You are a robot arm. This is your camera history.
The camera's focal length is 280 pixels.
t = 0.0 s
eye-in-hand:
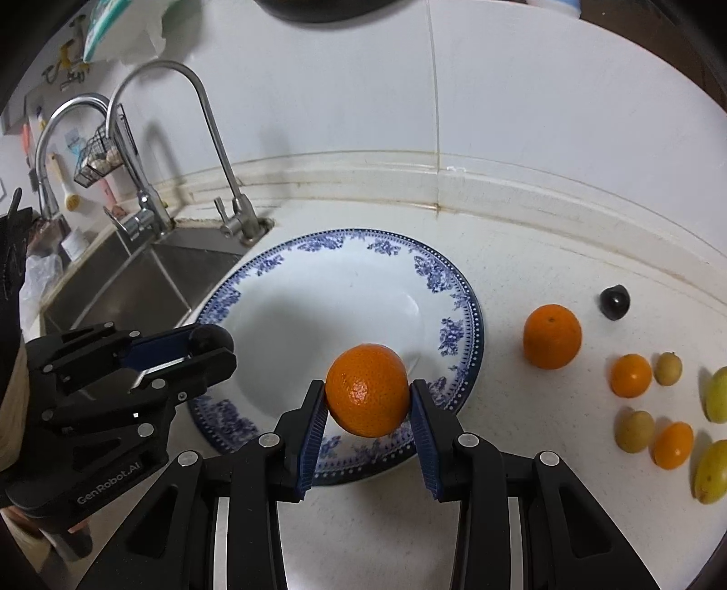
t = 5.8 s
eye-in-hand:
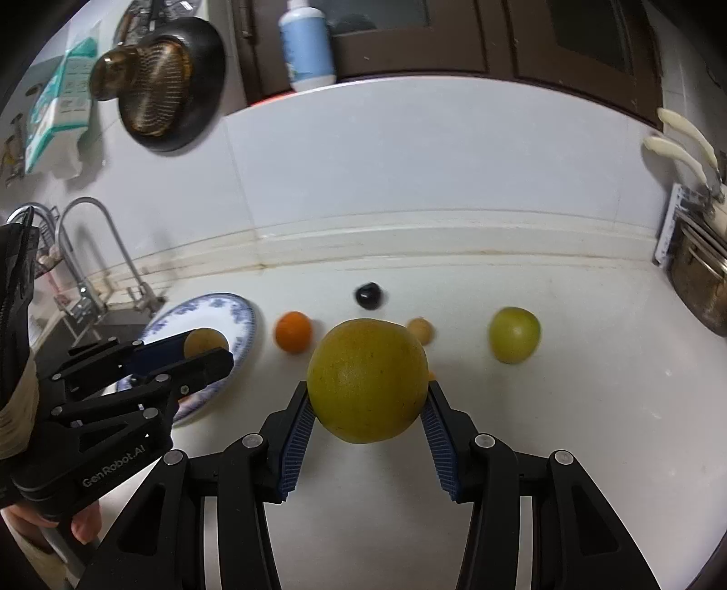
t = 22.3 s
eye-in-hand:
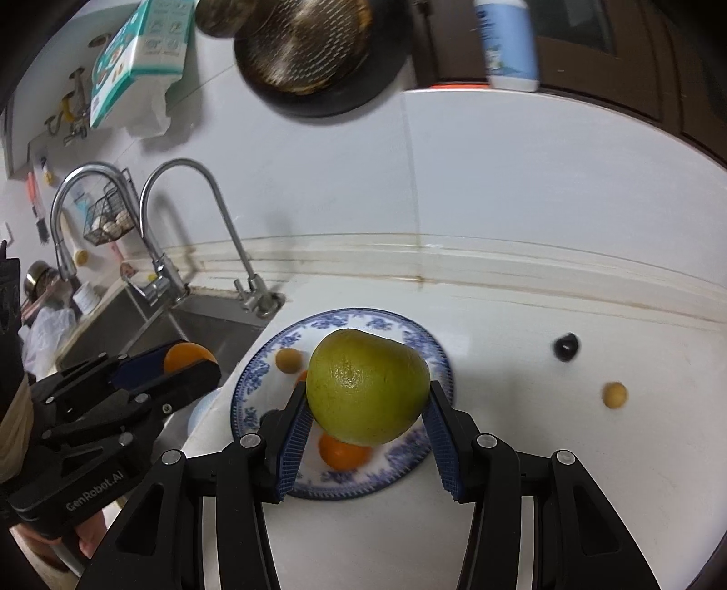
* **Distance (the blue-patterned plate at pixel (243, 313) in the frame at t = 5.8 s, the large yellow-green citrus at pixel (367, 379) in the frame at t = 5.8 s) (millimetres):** 270
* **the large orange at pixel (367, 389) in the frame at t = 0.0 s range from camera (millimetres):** 101
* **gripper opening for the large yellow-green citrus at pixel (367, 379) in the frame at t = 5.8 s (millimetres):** 47
